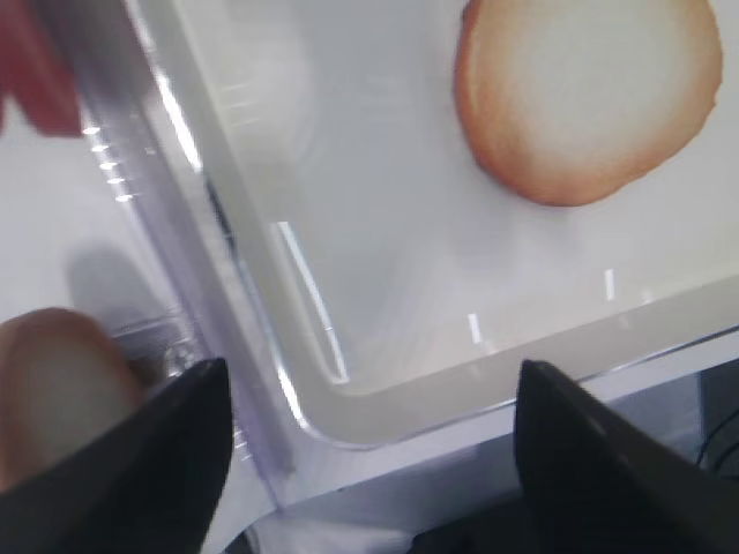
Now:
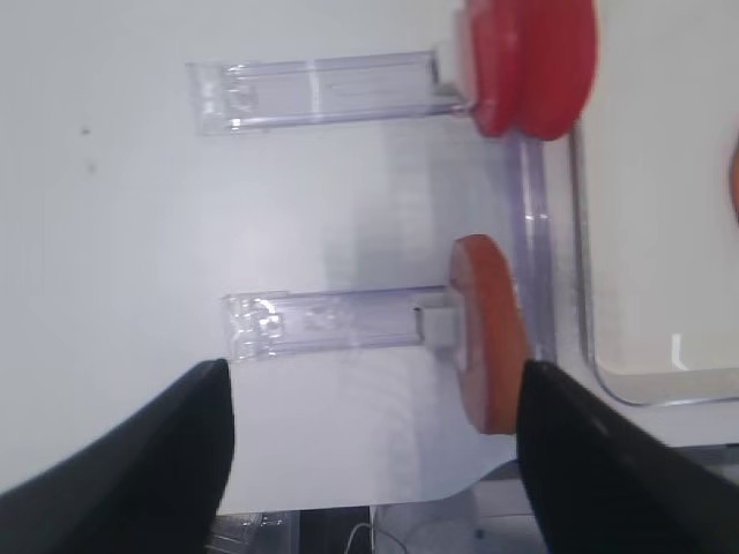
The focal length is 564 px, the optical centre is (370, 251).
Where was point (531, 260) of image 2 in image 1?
[195, 283]
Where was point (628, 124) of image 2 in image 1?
[283, 46]
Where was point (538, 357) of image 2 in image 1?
[246, 405]
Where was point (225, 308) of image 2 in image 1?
out of view
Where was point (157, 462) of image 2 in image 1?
on the gripper
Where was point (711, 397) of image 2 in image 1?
[473, 411]
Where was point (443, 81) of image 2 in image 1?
out of view
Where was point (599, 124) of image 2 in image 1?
[236, 55]
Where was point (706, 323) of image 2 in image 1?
[462, 307]
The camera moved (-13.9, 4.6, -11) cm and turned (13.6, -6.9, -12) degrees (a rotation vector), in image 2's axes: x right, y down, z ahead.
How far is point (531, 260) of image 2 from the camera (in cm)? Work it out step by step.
In image 1: (195, 283)
Lens distortion: small
Corrected for the turn = (195, 283) rotated by (-13.6, 6.9, 12) degrees = (245, 387)
Shift in x = 245 - 531 = -286 px
Pixels from centre = 245 - 370 = -125 px
Depth = (focal length × move right - pixels from centre × move ahead) / shift = (564 × (-13.9) - (-125) × (-11)) / (-286) = (-7839.6 - 1375) / (-286) = -9214.6 / (-286) = 32.2 cm
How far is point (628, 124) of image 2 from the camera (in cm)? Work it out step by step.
In image 1: (283, 46)
Lens distortion: small
Corrected for the turn = (283, 46) rotated by (-13.6, 6.9, 12) degrees = (382, 182)
Shift in x = 382 - 628 = -246 px
Pixels from centre = 382 - 370 = 12 px
Depth = (focal length × move right - pixels from centre × move ahead) / shift = (564 × (-13.9) - 12 × (-11)) / (-246) = (-7839.6 - (-132)) / (-246) = -7707.6 / (-246) = 31.3 cm
